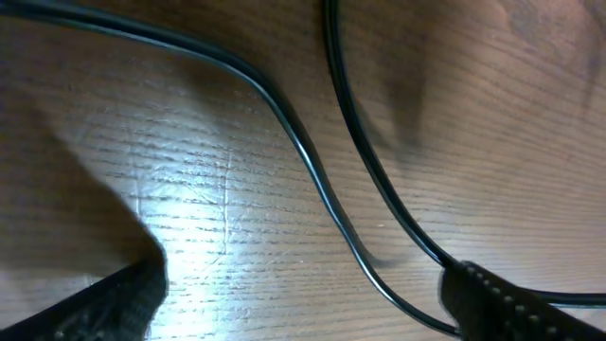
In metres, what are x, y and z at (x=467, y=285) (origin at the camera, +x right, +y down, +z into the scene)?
(0.046, 0.032, 0.086)

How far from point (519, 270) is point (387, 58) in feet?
0.644

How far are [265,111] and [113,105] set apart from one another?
37 millimetres

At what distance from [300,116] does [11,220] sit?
7.7cm

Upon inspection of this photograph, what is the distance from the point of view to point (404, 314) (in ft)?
0.570

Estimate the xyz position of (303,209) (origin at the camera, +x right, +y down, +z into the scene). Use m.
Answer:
(-0.001, 0.013, 0.108)

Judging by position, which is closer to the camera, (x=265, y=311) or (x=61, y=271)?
(x=61, y=271)

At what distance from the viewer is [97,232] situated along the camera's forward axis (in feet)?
0.275

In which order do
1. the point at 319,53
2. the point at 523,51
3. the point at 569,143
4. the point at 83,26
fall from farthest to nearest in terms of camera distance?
the point at 569,143 > the point at 523,51 > the point at 319,53 > the point at 83,26

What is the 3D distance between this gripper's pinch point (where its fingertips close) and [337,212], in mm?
30

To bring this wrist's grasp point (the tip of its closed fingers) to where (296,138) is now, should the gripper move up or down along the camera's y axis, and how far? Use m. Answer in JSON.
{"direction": "up", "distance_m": 0.044}

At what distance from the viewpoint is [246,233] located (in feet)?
0.340

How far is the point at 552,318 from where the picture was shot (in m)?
0.064

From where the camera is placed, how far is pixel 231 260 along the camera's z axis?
10.7cm

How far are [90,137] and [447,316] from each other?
21.6 cm

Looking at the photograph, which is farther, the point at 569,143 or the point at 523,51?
the point at 569,143

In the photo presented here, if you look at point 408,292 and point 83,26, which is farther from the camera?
point 408,292

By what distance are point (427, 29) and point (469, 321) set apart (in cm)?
8.6

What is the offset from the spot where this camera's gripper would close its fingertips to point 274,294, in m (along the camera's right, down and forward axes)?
(-0.012, 0.016, 0.029)

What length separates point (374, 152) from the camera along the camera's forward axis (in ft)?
0.354

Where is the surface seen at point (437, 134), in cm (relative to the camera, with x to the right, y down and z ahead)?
(5.0, -1.4, 11.6)

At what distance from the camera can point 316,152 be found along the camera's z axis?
0.099m

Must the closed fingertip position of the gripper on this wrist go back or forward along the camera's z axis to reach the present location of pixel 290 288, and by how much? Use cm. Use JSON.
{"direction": "forward", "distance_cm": 3.0}

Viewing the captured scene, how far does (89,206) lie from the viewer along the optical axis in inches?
3.14

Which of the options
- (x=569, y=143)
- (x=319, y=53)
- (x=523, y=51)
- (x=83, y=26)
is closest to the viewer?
(x=83, y=26)

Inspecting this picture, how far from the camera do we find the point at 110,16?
6.3 cm
